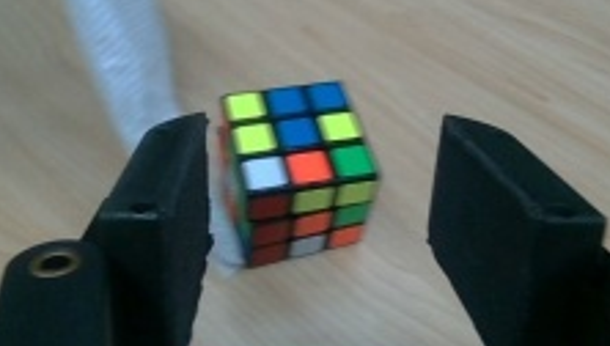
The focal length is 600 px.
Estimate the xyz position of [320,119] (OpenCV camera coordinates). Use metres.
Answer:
(0.006, -0.023, 0.257)

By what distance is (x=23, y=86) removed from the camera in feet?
1.072

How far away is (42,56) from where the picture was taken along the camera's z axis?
1.122ft

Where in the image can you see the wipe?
(100, 1)

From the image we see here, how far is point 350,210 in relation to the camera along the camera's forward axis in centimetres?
25.9

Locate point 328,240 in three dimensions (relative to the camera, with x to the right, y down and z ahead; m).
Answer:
(0.010, 0.030, 0.275)

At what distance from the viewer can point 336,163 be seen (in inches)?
9.57

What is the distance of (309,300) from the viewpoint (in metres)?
0.268

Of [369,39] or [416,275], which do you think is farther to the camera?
[369,39]

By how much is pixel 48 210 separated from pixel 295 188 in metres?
0.128

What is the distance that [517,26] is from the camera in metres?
0.404

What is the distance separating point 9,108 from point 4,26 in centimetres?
7.3

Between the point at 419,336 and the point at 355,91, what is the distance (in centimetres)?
14.7

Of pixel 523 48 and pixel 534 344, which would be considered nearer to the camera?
pixel 534 344

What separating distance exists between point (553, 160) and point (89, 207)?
0.802ft

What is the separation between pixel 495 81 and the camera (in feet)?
1.205

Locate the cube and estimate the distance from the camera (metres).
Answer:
(295, 168), 0.239 metres

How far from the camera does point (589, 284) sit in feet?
0.250

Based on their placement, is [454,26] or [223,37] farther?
[454,26]
